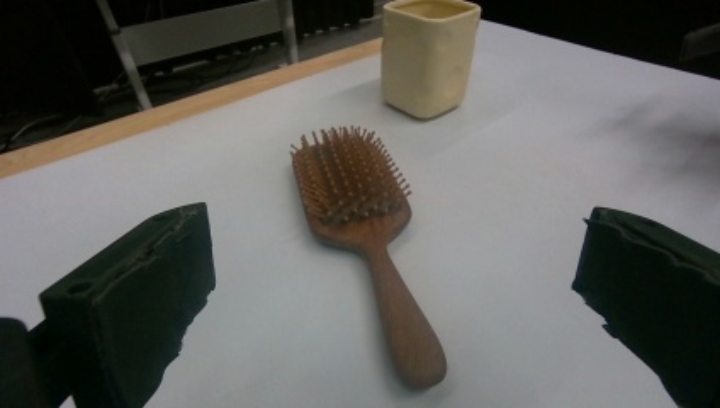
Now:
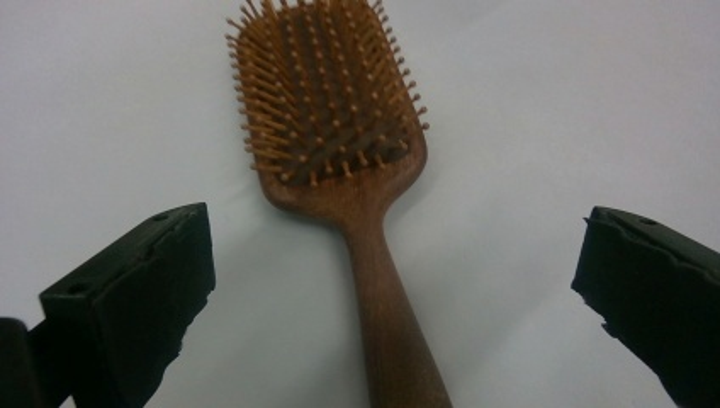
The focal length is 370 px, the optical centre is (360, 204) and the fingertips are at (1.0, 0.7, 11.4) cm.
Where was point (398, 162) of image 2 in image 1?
[394, 214]
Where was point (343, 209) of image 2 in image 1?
[362, 237]
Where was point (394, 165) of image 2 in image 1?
[392, 216]
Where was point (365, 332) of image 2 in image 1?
[382, 320]
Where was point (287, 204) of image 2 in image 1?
[326, 236]
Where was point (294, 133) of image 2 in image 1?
[330, 196]
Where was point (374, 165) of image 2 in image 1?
[380, 214]
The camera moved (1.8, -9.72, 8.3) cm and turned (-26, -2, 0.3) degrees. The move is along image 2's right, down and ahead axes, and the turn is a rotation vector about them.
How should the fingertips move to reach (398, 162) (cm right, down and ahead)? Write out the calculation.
Same point in image 1: (394, 214)
Lens distortion: small
With the camera's turn undone = (394, 214) rotated by (26, 2, -0.3) degrees = (411, 35)
Disparity in y = 35 − 162 = -127 px
Pixels from centre = 35 − 204 = -169 px
Depth = (focal length × move down − pixels from centre × move ahead) ÷ disparity = (370 × (-9.72) − (-169) × 8.3) ÷ (-127) = (-3596.4 − (-1402.7)) ÷ (-127) = -2193.7 ÷ (-127) = 17.3 cm
Right of the camera = (x − centre x) × depth ÷ focal length = (398 − 360) × 17.3 ÷ 370 = 1.8 cm
Down from the camera = (y − centre y) × depth ÷ focal length = (162 − 204) × 17.3 ÷ 370 = -2.0 cm
From the fingertips = (right, down, depth) − fingertips = (1.8, -2.0, 17.3) − (1.0, 0.7, 11.4) = (0.8, -2.7, 5.9) cm
Would closing now pinch that exact spot? no
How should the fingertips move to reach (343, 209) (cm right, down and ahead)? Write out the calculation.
Same point in image 1: (362, 237)
Lens distortion: small
With the camera's turn undone = (362, 237) rotated by (26, 2, -0.3) degrees = (375, 63)
Disparity in y = 63 − 209 = -146 px
Pixels from centre = 63 − 204 = -141 px
Depth = (focal length × move down − pixels from centre × move ahead) ÷ disparity = (370 × (-9.72) − (-141) × 8.3) ÷ (-146) = (-3596.4 − (-1170.3)) ÷ (-146) = -2426.1 ÷ (-146) = 16.6 cm
Right of the camera = (x − centre x) × depth ÷ focal length = (343 − 360) × 16.6 ÷ 370 = -0.8 cm
Down from the camera = (y − centre y) × depth ÷ focal length = (209 − 204) × 16.6 ÷ 370 = 0.2 cm
From the fingertips = (right, down, depth) − fingertips = (-0.8, 0.2, 16.6) − (1.0, 0.7, 11.4) = (-1.8, -0.5, 5.2) cm
Would closing now pinch that exact spot? no
